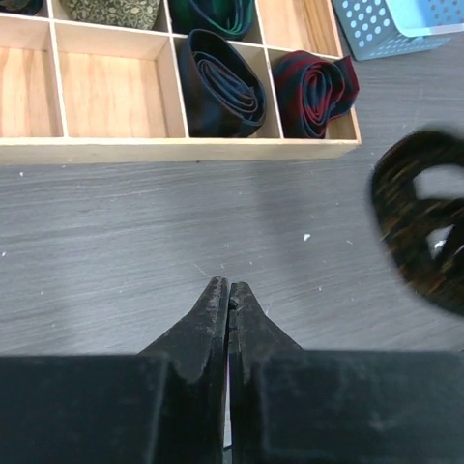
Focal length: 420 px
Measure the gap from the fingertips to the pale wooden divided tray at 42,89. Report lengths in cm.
33.0

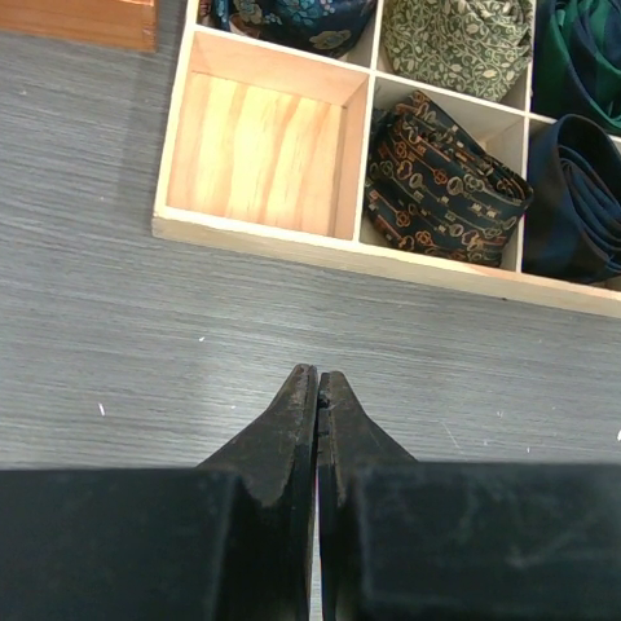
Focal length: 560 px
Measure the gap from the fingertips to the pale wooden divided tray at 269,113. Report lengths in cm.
26.2

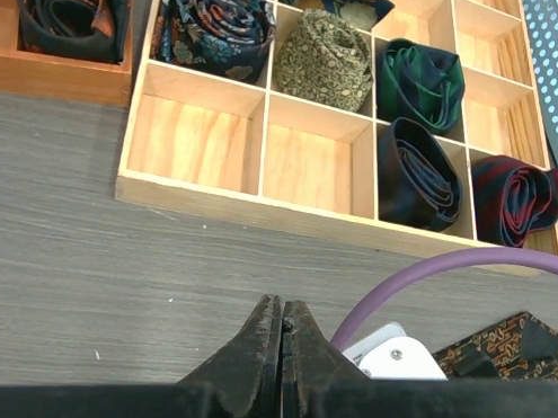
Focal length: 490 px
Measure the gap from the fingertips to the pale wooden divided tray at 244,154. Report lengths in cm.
33.1

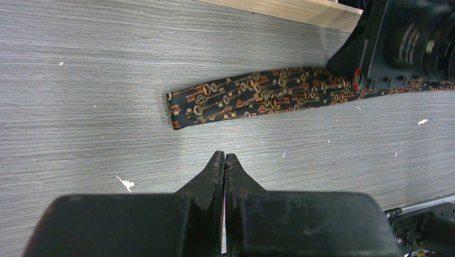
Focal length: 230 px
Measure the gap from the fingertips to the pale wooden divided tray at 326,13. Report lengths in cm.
23.1

